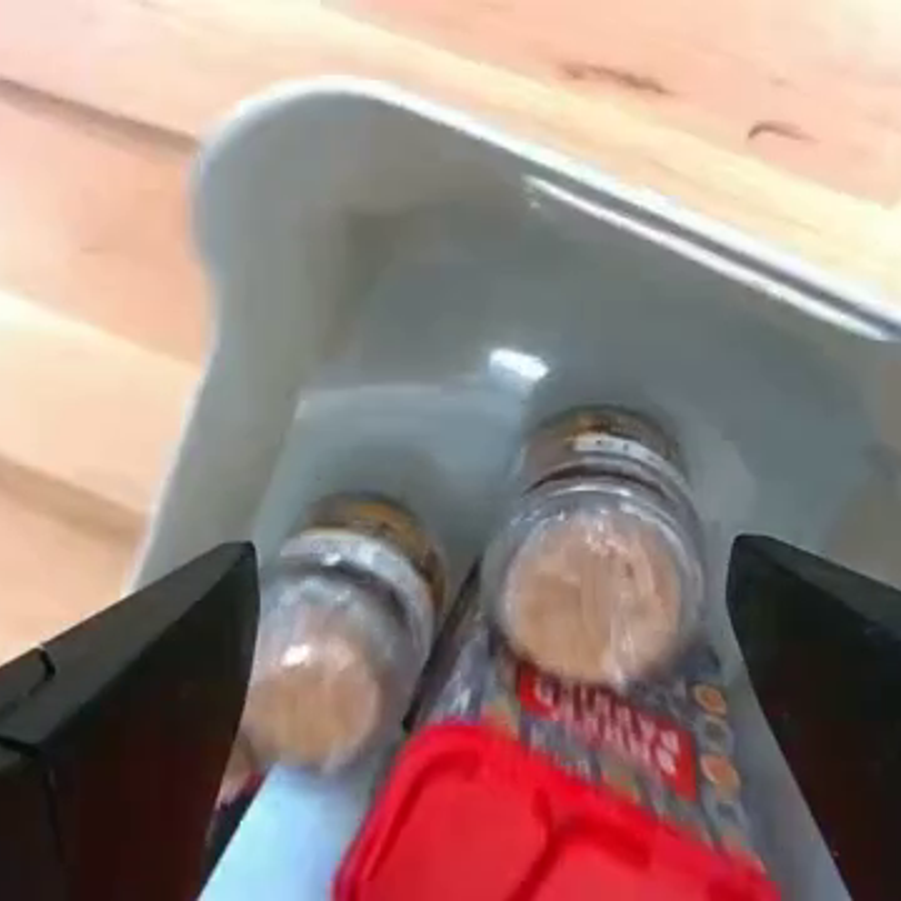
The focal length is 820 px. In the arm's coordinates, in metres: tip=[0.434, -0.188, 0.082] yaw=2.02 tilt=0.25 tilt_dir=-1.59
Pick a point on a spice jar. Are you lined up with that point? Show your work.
Spice jar: pixel (594, 559)
Where the gripper would land: (539, 511)
Offset right in the image ~ 0.009 m
Offset up in the image ~ -0.006 m
Image right, in the arm's axes = (cos(yaw), sin(yaw)) = (cos(2.02), sin(2.02)) = (-0.434, 0.901)
Image up, in the arm's axes = (-sin(yaw), cos(yaw)) = (-0.901, -0.434)
Move = offset right * image right + offset up * image up = 0.009 * (-0.434, 0.901) + (-0.006) * (-0.901, -0.434) = (0.002, 0.011) m
Goal = tip + move = (0.434, -0.188) + (0.002, 0.011) = (0.436, -0.177) m
Distance to move = sqrt(0.002**2 + 0.011**2) = 0.011 m
Lined up (within 0.02 m)? 0.011 < 0.02, so yes
